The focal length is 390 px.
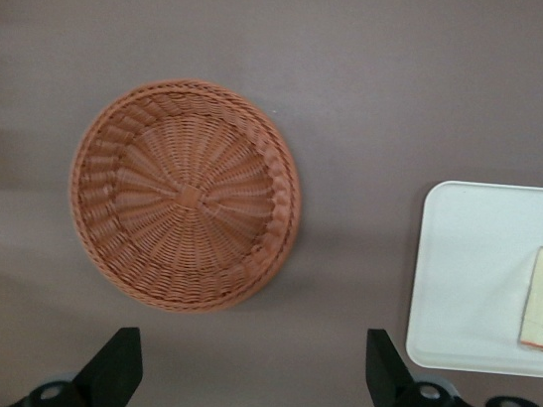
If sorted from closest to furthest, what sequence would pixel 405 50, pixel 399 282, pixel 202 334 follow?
pixel 405 50
pixel 399 282
pixel 202 334

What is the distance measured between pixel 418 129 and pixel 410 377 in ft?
1.438

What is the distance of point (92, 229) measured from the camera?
0.508m

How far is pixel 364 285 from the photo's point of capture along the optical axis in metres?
0.533

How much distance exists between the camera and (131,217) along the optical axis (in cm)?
53.5

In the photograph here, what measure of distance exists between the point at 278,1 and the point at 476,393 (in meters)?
0.608

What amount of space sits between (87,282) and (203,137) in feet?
0.909

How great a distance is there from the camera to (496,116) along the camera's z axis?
488mm

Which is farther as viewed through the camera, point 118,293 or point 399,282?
point 118,293

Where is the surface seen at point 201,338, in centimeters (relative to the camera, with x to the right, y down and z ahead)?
(-10.3, 19.8, 56.5)

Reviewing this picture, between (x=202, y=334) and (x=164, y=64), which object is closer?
(x=164, y=64)

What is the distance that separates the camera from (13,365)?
1.961 feet

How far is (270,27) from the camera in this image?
1.635 feet

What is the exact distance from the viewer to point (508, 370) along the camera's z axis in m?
0.528

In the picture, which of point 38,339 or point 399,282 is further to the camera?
point 38,339

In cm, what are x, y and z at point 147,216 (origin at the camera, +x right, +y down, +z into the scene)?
(-16.9, 1.9, 53.3)

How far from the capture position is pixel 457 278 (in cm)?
51.8

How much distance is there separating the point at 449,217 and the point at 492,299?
133 millimetres

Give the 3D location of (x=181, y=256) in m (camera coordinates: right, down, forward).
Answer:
(-0.124, 0.073, 0.535)

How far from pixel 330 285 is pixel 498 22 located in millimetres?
403

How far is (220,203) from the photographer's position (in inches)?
20.49

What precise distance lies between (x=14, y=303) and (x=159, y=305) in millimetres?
251

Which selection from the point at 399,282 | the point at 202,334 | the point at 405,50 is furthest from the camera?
the point at 202,334
